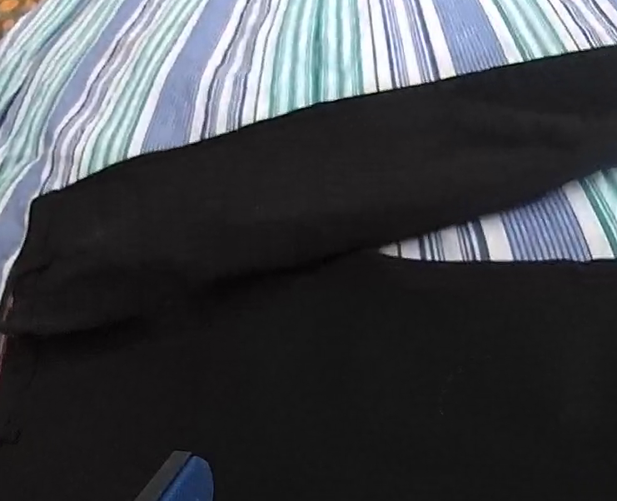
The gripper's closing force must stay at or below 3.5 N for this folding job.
Operator: For this image, determine the depth of the striped bed @ (395, 10). (in cm) A rough figure will do.
Robot: 54 cm
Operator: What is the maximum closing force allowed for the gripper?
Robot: The maximum closing force allowed is 3.5 N.
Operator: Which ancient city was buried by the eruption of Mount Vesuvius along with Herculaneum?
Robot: Pompeii
Operator: Taking 30 cm as the threshold, is the surface at (72, 35) beyond it from the camera? (Y/N)
Robot: Y
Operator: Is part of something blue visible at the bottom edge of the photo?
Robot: Yes, it is.
Operator: How far is the surface at (480, 274) located from the striped bed @ (395, 10)? (in cm) A rough figure will do.
Robot: 38 cm
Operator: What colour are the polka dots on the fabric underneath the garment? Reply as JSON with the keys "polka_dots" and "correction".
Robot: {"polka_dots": null, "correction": "The fabric has no polka dots; it is patterned with stripes."}
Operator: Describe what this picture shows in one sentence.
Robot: A black garment, which looks like a pair of trousers, is spread out on a striped fabric in blue, green and white, with a blue-tipped gripper part at the bottom edge.
Operator: If you measured from the camera, how much farther would the surface at (249, 5) be than the surface at (474, 101)? (in cm) A rough figure will do.
Robot: 26 cm
